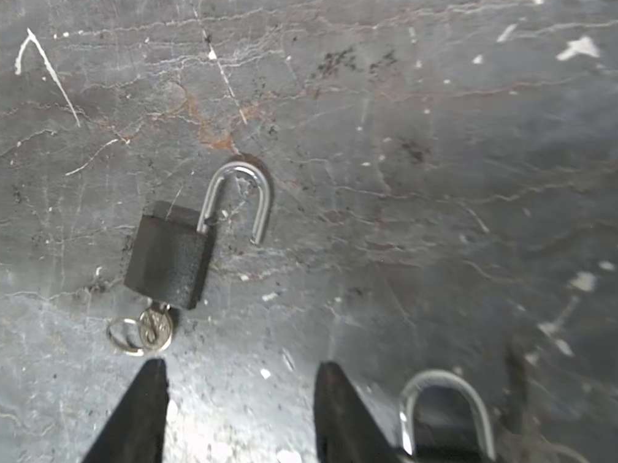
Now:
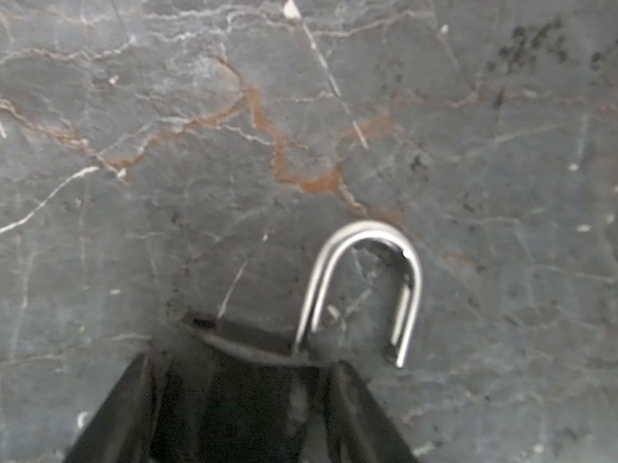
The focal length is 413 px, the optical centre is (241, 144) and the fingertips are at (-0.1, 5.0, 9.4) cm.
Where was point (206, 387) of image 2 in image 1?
[149, 244]
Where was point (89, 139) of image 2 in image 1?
[115, 126]
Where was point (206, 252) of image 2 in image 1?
[163, 181]
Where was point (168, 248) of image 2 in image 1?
[146, 179]
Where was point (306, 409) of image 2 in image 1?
[198, 259]
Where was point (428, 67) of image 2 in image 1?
[279, 78]
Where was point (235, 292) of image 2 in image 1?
[176, 202]
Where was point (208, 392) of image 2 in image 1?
[149, 247]
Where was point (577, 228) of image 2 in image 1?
[362, 164]
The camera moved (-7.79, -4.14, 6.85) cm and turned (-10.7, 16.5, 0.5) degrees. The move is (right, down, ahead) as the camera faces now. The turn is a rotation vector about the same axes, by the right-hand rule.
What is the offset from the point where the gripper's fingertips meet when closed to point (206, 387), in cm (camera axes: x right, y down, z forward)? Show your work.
Match in image 1: (149, 244)
Lens distortion: small
With the camera's turn undone = (149, 244) rotated by (10.7, -16.5, -0.5) degrees = (17, 173)
Parallax in y = 173 − 387 = -214 px
Pixels from centre = 173 − 144 = 29 px
Depth = (focal length × move down − pixels from centre × move ahead) ÷ parallax = (413 × (-4.14) − 29 × 6.85) ÷ (-214) = (-1709.82 − 198.65) ÷ (-214) = -1908.47 ÷ (-214) = 8.9 cm
Right of the camera ≈ -0.7 cm
Down from the camera ≈ 4.9 cm
Offset = (right, down, depth) − fingertips = (-0.7, 4.9, 8.9) − (-0.1, 5.0, 9.4) = (-0.6, -0.1, -0.5) cm
Between the fingers? yes
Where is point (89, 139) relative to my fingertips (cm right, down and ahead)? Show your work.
Match in image 1: (115, 126)
Lens distortion: small
With the camera's turn undone = (115, 126) rotated by (10.7, -16.5, -0.5) degrees = (-39, 40)
Parallax in x = -39 − 89 = -128 px
Pixels from centre = -39 − 241 = -280 px
Depth = (focal length × move right − pixels from centre × move ahead) ÷ parallax = (413 × (-7.79) − (-280) × 6.85) ÷ (-128) = (-3217.27 − (-1918)) ÷ (-128) = -1299.27 ÷ (-128) = 10.2 cm
Right of the camera = (x − centre x) × depth ÷ focal length = (89 − 241) × 10.2 ÷ 413 = -3.8 cm
Down from the camera = (y − centre y) × depth ÷ focal length = (139 − 144) × 10.2 ÷ 413 = -0.1 cm
Offset = (right, down, depth) − fingertips = (-3.8, -0.1, 10.2) − (-0.1, 5.0, 9.4) = (-3.7, -5.1, 0.8) cm
Between the fingers? no
